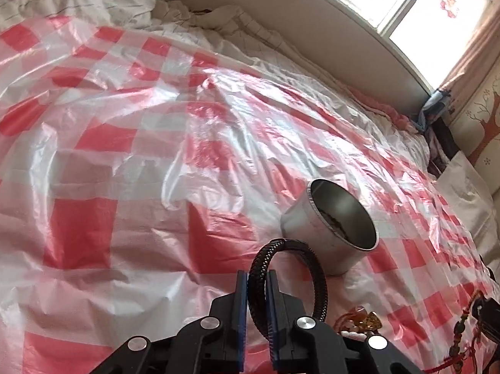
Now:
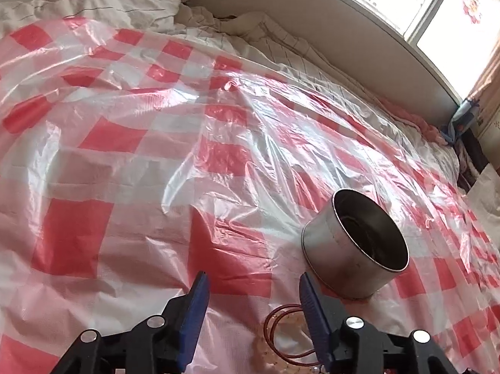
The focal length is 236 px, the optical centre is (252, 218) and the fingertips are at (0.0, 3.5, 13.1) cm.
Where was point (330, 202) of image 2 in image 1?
[306, 190]
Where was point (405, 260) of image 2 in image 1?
[374, 241]
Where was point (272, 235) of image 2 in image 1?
[257, 221]
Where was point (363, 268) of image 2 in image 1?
[337, 248]
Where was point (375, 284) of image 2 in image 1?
[348, 262]
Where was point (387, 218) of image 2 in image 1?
[357, 203]
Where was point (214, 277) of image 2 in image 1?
[212, 259]
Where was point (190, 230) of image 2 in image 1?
[187, 220]
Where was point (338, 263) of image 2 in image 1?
[315, 245]
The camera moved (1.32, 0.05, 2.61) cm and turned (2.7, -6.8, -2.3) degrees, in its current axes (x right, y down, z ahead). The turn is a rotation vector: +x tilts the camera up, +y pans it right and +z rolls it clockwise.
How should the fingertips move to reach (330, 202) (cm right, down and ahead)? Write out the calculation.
Same point in image 1: (306, 190)
Lens distortion: small
Without the rotation = (306, 190) rotated by (-2.7, 6.8, 2.3) degrees = (337, 203)
Disparity in x = 337 - 330 = 7 px, too small to triangulate
Depth by eye ≈ 18.8 cm
Right of the camera ≈ 6.5 cm
Down from the camera ≈ -1.3 cm
Offset = (right, down, depth) - fingertips = (6.5, -1.3, 18.8) - (0.0, 3.5, 13.1) = (6.5, -4.8, 5.7) cm
Between the fingers? no
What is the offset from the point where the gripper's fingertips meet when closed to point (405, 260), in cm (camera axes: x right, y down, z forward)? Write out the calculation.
Same point in image 1: (374, 241)
Lens distortion: too large to triangulate
Depth by eye ≈ 18.3 cm
Right of the camera ≈ 14.3 cm
Down from the camera ≈ 4.0 cm
Offset = (right, down, depth) - fingertips = (14.3, 4.0, 18.3) - (0.0, 3.5, 13.1) = (14.3, 0.5, 5.2) cm
Between the fingers? no
